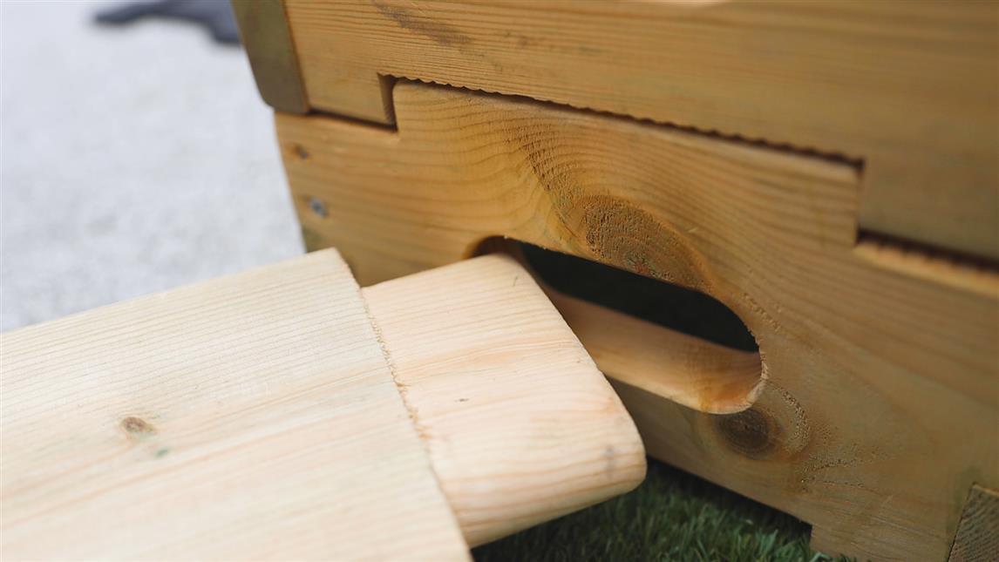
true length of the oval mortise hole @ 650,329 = 107 millimetres
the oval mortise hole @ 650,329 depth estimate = 429 millimetres
